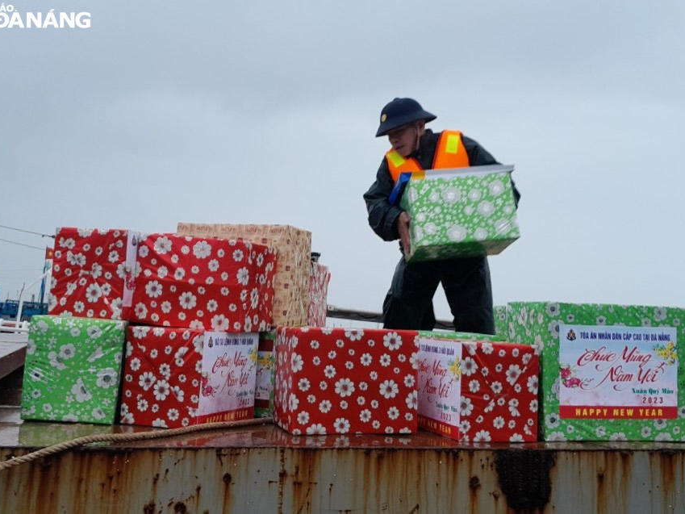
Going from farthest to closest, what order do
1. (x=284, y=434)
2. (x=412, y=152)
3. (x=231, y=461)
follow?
1. (x=412, y=152)
2. (x=284, y=434)
3. (x=231, y=461)

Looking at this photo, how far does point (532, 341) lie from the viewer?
2.69m

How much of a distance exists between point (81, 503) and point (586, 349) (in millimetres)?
1987

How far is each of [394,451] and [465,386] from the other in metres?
0.43

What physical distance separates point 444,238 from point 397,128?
2.89ft

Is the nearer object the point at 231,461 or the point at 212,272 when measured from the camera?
the point at 231,461

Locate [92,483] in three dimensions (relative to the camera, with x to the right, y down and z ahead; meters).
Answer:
(-0.83, 0.75, 2.05)

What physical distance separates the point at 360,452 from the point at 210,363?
0.80 m

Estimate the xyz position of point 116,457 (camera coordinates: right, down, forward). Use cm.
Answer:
(-76, 67, 207)

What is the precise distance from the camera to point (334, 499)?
213 centimetres

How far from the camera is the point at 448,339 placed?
9.42 feet

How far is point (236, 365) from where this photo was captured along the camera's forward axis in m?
2.84

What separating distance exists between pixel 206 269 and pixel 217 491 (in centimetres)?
98

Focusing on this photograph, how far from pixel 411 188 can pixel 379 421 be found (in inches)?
48.0

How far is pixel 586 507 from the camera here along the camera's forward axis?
2.27 meters

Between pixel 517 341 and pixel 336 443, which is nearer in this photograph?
pixel 336 443

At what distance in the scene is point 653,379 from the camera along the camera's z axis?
262cm

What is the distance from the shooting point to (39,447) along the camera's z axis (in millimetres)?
2072

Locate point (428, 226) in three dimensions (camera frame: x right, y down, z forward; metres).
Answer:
(0.43, -0.15, 3.10)

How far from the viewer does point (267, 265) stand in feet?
9.92

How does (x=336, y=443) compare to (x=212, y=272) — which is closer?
(x=336, y=443)

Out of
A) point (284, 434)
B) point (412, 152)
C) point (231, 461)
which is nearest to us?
point (231, 461)

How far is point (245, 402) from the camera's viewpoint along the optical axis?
9.68 feet
